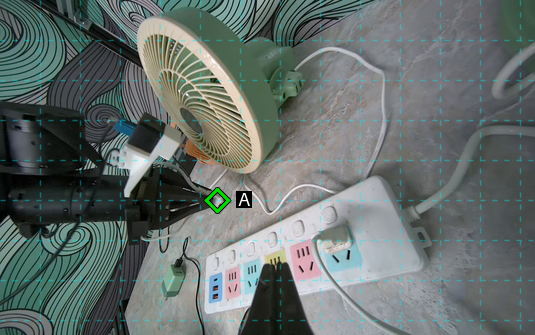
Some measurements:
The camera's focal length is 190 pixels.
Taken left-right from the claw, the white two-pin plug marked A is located 0.095m left.
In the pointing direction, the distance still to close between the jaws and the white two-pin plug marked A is 0.199m.
